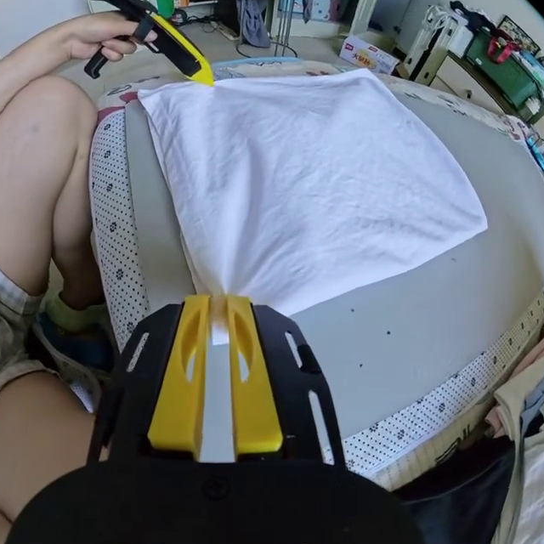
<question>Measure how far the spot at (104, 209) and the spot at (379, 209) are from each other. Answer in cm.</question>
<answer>42.4 cm.</answer>
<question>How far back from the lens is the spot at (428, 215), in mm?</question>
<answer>383 mm.</answer>
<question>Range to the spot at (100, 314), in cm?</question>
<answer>70.5 cm.</answer>
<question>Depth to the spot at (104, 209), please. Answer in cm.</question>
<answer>31.9 cm.</answer>
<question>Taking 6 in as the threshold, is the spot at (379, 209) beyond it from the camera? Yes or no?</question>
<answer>Yes.</answer>
